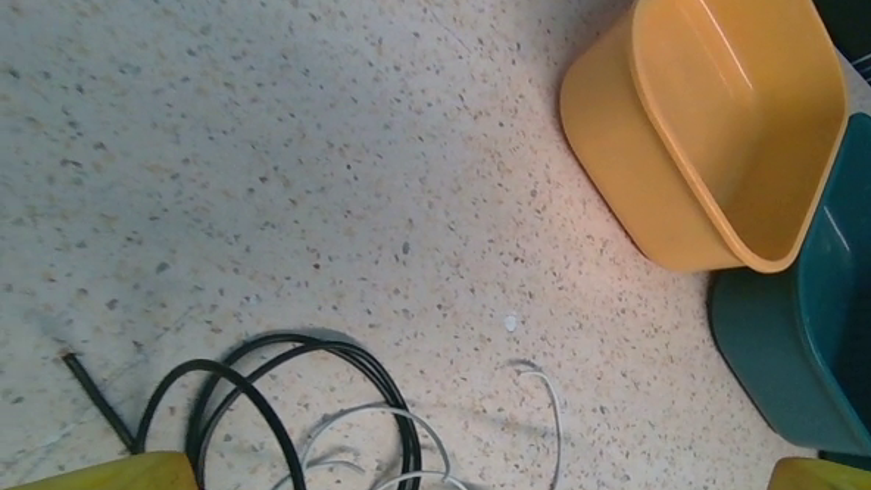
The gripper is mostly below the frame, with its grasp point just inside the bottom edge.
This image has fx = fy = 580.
the orange bin near (x=704, y=108) L/R of the gripper: Right.
